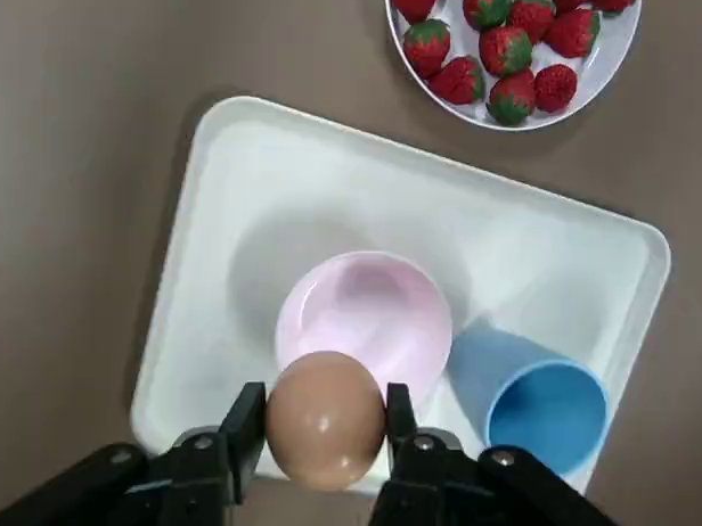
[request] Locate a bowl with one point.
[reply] 366,313
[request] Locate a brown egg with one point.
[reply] 325,420
